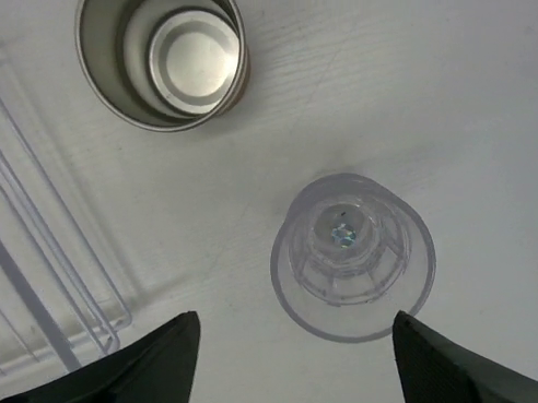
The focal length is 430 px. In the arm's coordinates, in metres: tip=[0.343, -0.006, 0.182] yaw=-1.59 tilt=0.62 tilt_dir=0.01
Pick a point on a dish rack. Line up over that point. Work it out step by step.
Dish rack: at (32, 303)
Spot straight below the gripper: (300, 226)
Error right in the picture ≈ -0.127 m
Error up in the picture ≈ -0.017 m
Picture right, in the arm's axes = (cos(yaw), sin(yaw)) = (cos(-1.59), sin(-1.59)) = (-0.019, -1.000)
Picture up, in the arm's axes = (-sin(yaw), cos(yaw)) = (1.000, -0.019)
Move = error right · picture right + error up · picture up = -0.127 · (-0.019, -1.000) + (-0.017) · (1.000, -0.019) = (-0.015, 0.127) m
Target = tip + move = (0.343, -0.006) + (-0.015, 0.127) = (0.328, 0.121) m
Distance to move = √((-0.015)² + 0.127²) = 0.128 m
Lined up before moving (within 0.02 m)? 0.128 ≥ 0.02, so no
